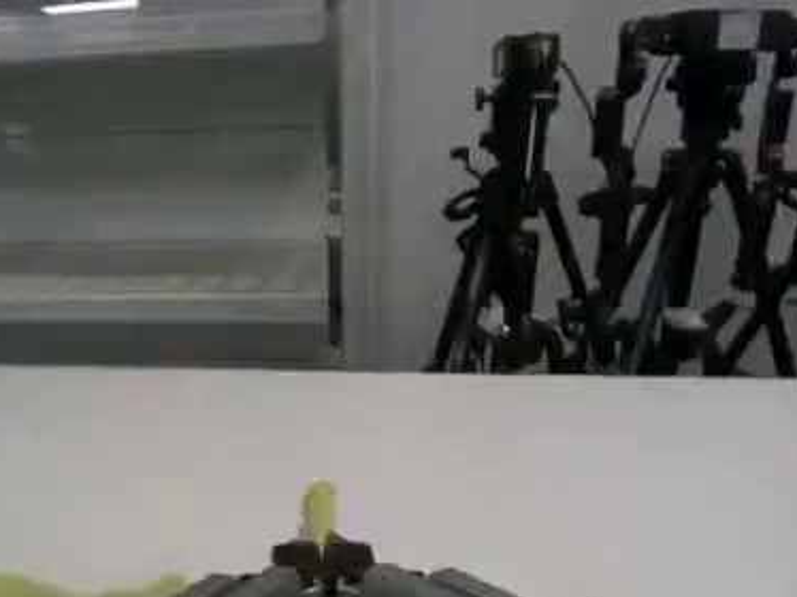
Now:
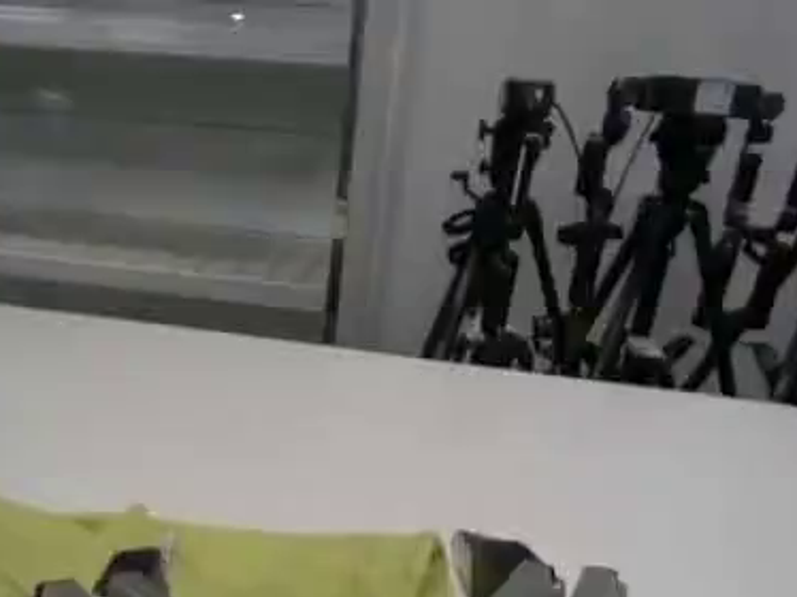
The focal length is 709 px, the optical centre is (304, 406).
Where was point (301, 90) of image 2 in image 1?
[272, 82]
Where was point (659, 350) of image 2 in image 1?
[700, 319]
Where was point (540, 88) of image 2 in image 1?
[546, 41]
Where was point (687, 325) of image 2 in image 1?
[728, 288]
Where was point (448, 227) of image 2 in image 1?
[450, 211]
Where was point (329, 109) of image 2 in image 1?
[305, 99]
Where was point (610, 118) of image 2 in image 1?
[624, 67]
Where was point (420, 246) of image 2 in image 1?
[422, 236]
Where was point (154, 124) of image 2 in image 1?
[117, 138]
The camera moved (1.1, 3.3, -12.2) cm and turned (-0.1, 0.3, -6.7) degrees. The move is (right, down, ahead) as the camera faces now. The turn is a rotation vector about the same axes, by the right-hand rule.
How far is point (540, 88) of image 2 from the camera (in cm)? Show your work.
Match in image 1: (546, 41)
Lens distortion: small
With the camera's turn undone = (546, 41) rotated by (0.1, -0.3, 6.7) degrees = (583, 71)
Disparity in x = 583 − 540 = 43 px
Pixels from centre = 583 − 304 = 279 px
Depth = (focal length × move right − pixels from centre × move ahead) / disparity = (709 × 1.1 − 279 × (-12.2)) / 43 = (779.9 − (-3403.8)) / 43 = 4183.7 / 43 = 97.3 cm
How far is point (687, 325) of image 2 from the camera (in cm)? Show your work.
Match in image 1: (728, 288)
Lens distortion: small
With the camera's turn undone = (728, 288) rotated by (0.1, -0.3, 6.7) degrees = (734, 337)
Disparity in x = 734 − 687 = 47 px
Pixels from centre = 734 − 304 = 430 px
Depth = (focal length × move right − pixels from centre × move ahead) / disparity = (709 × 1.1 − 430 × (-12.2)) / 47 = (779.9 − (-5246)) / 47 = 6025.9 / 47 = 128.2 cm
